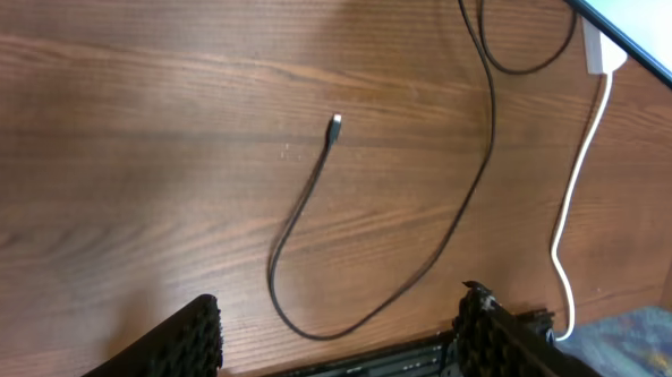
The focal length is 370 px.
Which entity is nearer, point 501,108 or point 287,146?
point 287,146

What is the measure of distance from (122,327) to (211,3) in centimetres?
33.0

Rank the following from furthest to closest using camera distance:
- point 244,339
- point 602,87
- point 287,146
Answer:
1. point 602,87
2. point 244,339
3. point 287,146

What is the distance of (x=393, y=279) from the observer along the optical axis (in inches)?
19.81

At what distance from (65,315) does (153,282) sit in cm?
8.1

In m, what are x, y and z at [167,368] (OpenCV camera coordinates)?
(-0.032, 0.034, 0.069)

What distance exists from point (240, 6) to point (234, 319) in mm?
333

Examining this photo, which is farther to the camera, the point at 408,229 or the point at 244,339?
the point at 408,229

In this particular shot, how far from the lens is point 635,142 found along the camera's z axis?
2.170 ft

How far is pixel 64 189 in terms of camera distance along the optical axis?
318 mm

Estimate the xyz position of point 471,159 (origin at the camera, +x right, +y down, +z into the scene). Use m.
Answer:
(0.187, -0.041, 0.510)

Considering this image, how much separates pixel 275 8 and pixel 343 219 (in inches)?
9.52

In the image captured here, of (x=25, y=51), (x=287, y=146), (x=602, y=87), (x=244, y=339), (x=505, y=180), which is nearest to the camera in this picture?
(x=25, y=51)

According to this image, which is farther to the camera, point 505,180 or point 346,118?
point 505,180

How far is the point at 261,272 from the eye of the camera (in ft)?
1.373

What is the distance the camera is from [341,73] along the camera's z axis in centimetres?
40.1

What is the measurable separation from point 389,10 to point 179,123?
0.256 metres

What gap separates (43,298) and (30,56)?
8.43 inches

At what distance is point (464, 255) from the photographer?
550 millimetres

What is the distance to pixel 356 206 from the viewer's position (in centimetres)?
45.1

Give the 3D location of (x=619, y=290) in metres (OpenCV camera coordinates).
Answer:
(0.582, 0.210, 0.764)

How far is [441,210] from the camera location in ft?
1.668

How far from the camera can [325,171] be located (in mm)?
421
